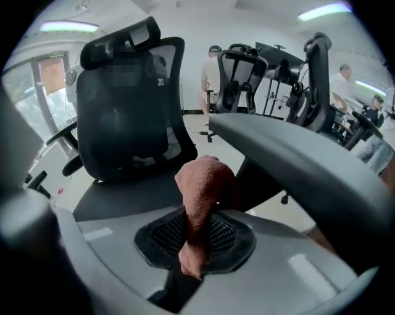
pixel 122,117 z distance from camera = 24.5 centimeters
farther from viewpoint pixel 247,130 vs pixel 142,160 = pixel 142,160
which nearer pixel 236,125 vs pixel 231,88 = pixel 236,125
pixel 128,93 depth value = 23.2 centimeters
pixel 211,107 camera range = 109.2 centimeters
